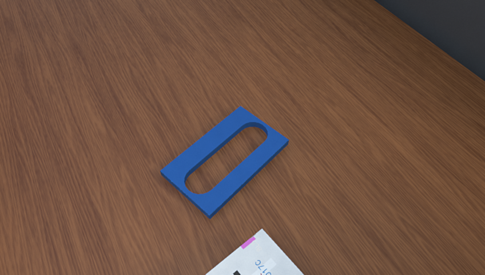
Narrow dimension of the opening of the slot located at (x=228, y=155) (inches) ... 2
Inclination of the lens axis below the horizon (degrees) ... 53
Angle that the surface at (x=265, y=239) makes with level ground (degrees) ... 0
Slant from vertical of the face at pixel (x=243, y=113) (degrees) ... 90
